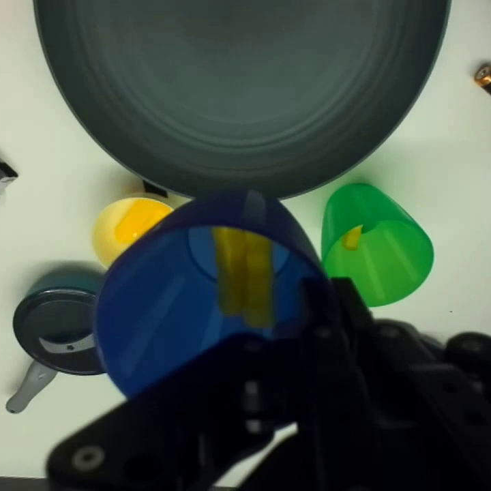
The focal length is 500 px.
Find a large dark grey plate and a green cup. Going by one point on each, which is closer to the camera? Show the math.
Large dark grey plate: pixel (231, 93), depth ≈ 36.3 cm
Green cup: pixel (376, 246), depth ≈ 41.5 cm
Compare the depths: 36.3 < 41.5
Closer to the camera: large dark grey plate
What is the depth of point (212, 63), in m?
0.352
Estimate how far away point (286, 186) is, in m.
0.376
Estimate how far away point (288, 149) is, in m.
0.379
